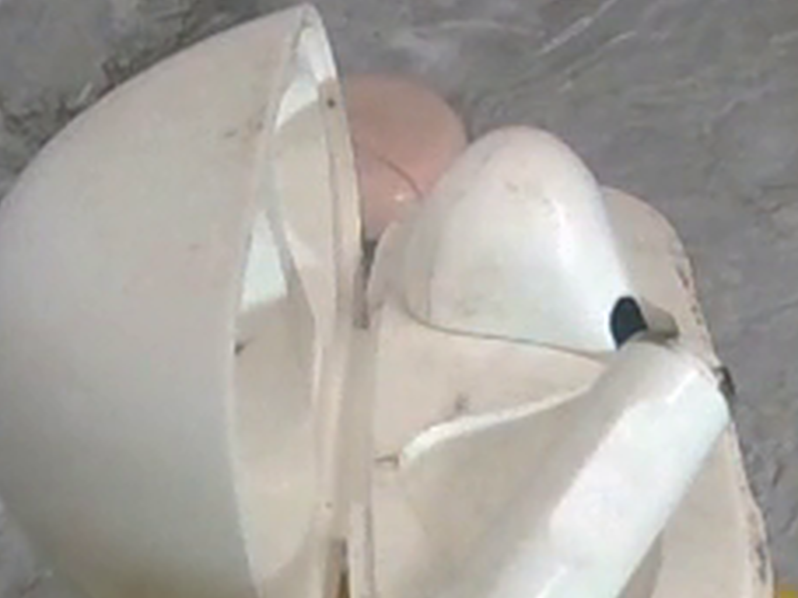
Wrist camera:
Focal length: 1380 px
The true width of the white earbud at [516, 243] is 1.2 cm.
